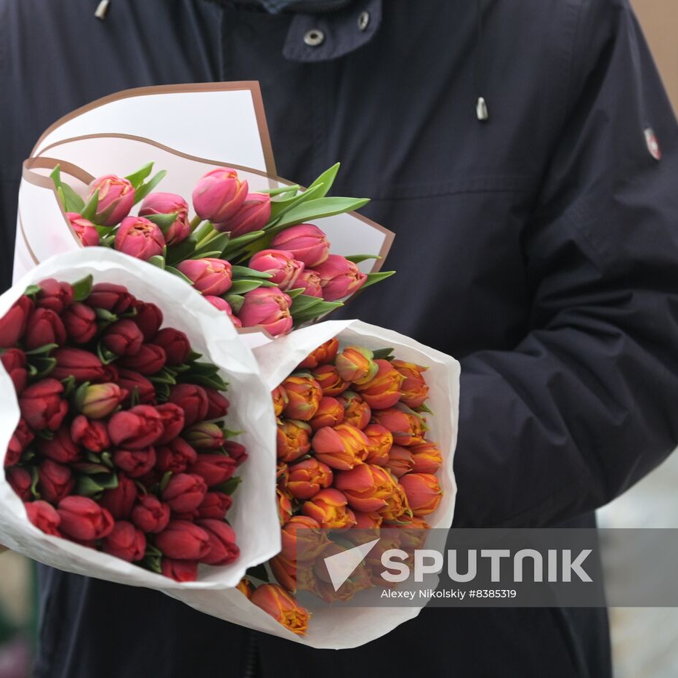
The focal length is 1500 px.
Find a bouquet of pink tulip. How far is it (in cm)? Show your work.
Location: (229, 243)
Endpoints: (61, 197), (387, 276)
Size in the image = sqrt((387 - 61)**2 + (276 - 197)**2) = 335 px
Physical size ~ 24.3 cm
Distance = focal length * physical size / size in the image = 1500 * 24.3 / 335 = 108.8 cm
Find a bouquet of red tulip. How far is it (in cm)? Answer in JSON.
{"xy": [102, 426], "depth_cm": 95.5}
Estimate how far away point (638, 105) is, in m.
1.387
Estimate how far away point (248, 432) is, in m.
1.012
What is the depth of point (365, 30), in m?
1.371
